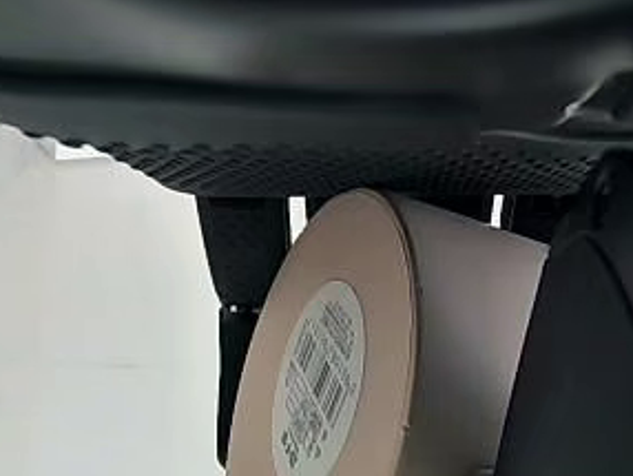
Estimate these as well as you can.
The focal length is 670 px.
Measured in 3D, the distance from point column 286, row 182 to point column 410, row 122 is forty-six millimetres.
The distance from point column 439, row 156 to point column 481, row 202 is thirty-four millimetres.
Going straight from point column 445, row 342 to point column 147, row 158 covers forty-seven millimetres.
